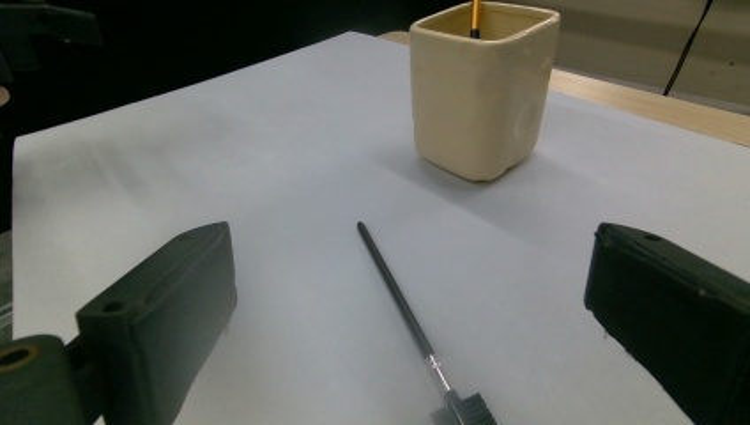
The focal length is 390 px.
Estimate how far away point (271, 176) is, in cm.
34.3
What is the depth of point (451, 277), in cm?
23.7
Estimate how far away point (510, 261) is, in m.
0.24
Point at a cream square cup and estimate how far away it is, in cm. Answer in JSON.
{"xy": [480, 78], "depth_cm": 24.2}
